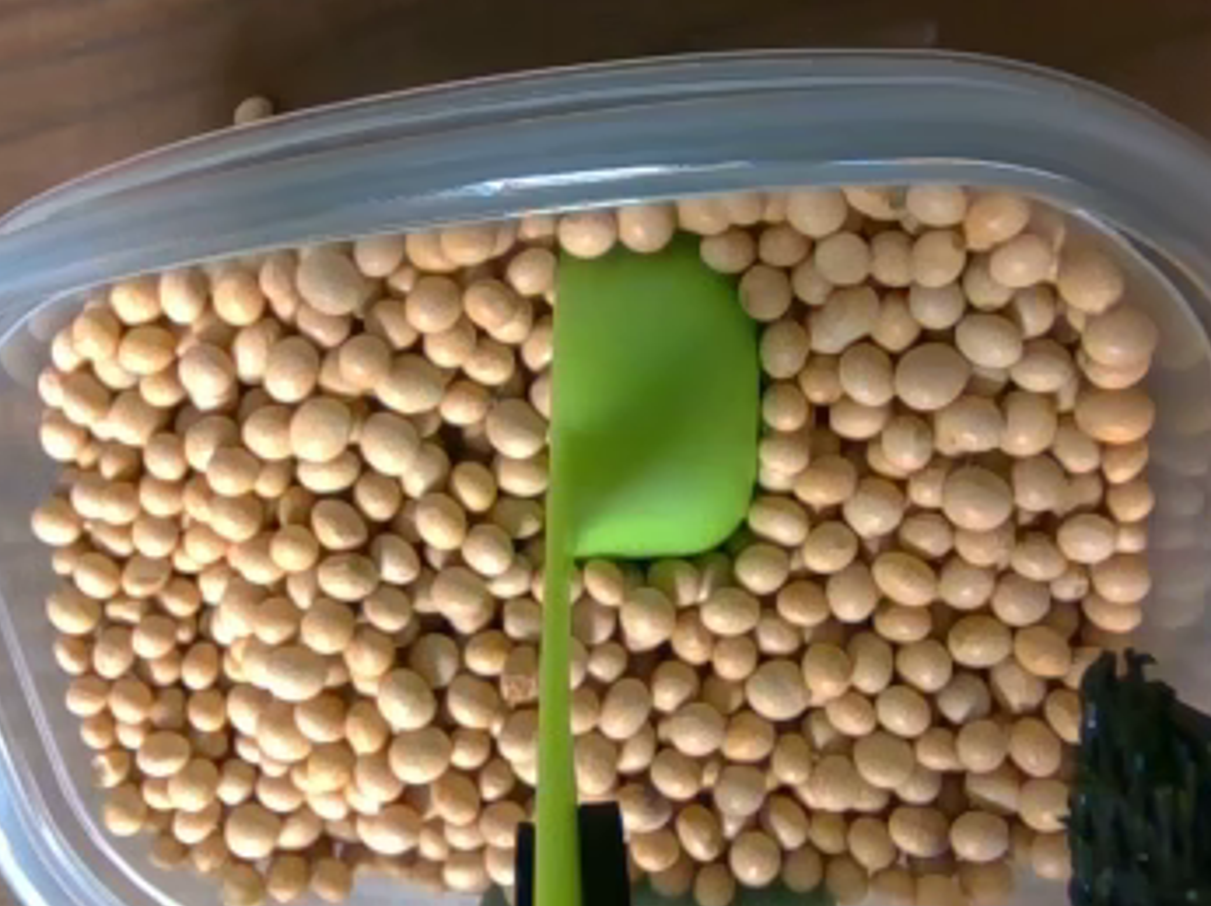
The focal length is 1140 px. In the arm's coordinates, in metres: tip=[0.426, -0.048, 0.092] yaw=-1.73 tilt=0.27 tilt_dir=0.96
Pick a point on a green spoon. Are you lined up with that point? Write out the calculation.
Green spoon: pixel (652, 484)
Spot straight below the gripper: (566, 569)
Error right in the image ≈ 0.011 m
Error up in the image ≈ 0.013 m
Image right, in the arm's axes = (cos(yaw), sin(yaw)) = (cos(-1.73), sin(-1.73)) = (-0.159, -0.987)
Image up, in the arm's axes = (-sin(yaw), cos(yaw)) = (0.987, -0.159)
Move = error right * image right + error up * image up = 0.011 * (-0.159, -0.987) + 0.013 * (0.987, -0.159) = (0.011, -0.013) m
New position = tip + move = (0.426, -0.048) + (0.011, -0.013) = (0.437, -0.061) m
Distance to move = sqrt(0.011^2 + (-0.013)^2) = 0.017 m
Lined up (within 0.02 m)? 0.017 < 0.02, so yes
